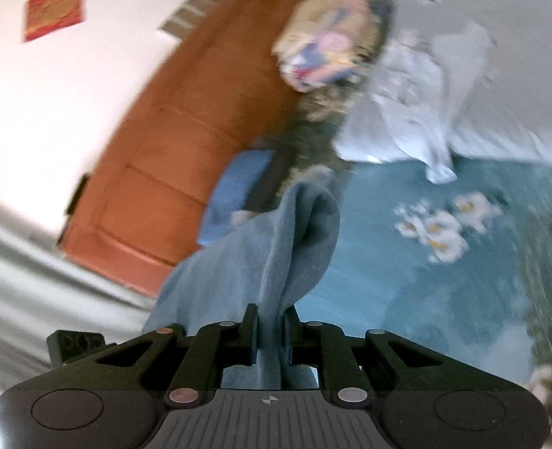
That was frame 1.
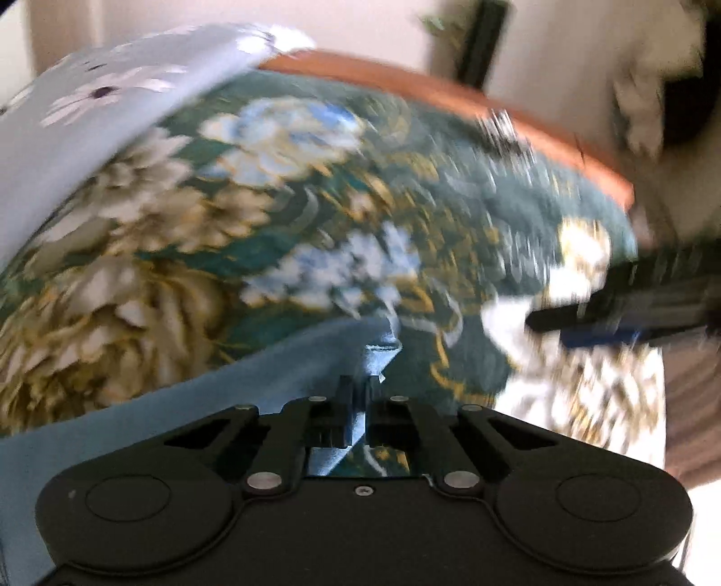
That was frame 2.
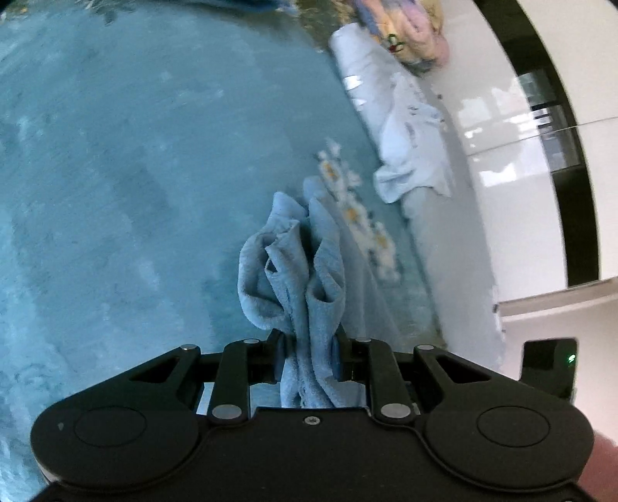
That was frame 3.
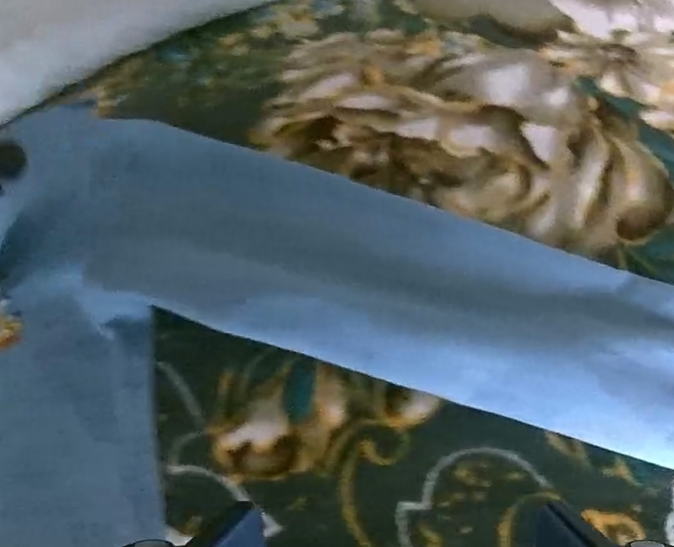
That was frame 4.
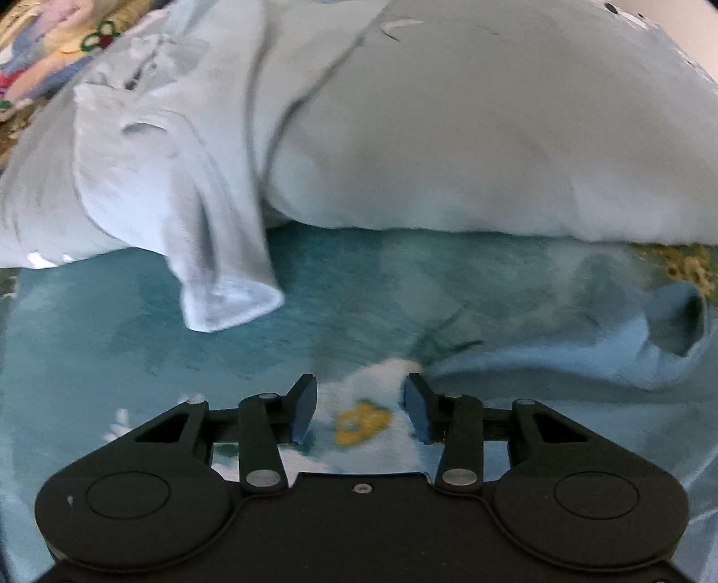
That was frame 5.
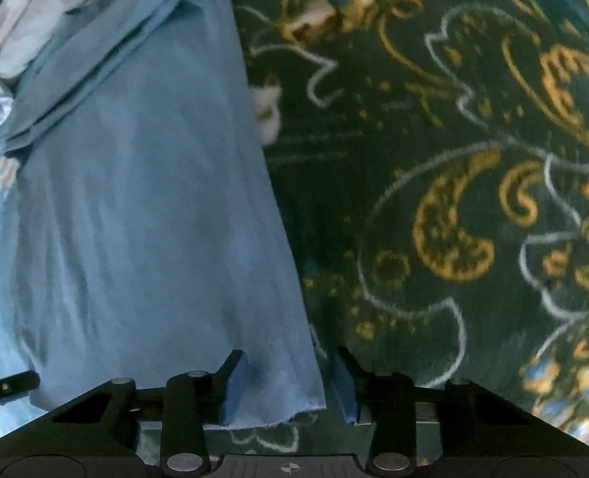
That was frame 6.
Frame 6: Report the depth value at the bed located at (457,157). Somewhere near 14.0 cm.
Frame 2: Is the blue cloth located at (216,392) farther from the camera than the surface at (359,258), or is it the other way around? The surface at (359,258) is further.
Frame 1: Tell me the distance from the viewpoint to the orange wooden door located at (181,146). Looks like 104.9 cm.
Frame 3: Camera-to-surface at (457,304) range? 54.8 cm, roughly.
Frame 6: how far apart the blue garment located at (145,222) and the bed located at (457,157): Best guess: 17.8 cm.
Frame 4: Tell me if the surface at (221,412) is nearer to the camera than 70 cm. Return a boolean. True
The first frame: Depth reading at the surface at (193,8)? Somewhere near 112.2 cm.
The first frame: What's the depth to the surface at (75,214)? It's 89.3 cm away.
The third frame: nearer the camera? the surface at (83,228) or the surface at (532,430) Should be the surface at (532,430).
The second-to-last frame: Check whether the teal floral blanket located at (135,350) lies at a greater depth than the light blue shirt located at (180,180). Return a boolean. True
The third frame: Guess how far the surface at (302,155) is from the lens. About 32.3 cm from the camera.
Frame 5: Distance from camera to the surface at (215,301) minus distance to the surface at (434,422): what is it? Estimated 7.3 cm.
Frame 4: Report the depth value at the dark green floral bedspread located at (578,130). 31.7 cm, roughly.
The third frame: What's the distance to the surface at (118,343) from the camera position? Maybe 13.7 cm.
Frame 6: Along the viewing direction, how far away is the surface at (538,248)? 12.4 cm, roughly.
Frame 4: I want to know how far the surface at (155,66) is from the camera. The surface at (155,66) sits about 42.5 cm away.
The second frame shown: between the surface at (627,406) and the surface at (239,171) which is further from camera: Farther: the surface at (239,171)
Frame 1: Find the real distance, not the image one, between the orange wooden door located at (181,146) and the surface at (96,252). Looks like 52.6 cm.
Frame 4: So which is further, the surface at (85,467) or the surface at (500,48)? The surface at (500,48) is the farther one.
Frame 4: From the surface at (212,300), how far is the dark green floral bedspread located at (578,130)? approx 20.8 cm
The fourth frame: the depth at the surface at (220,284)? The camera is 27.5 cm from the surface at (220,284).
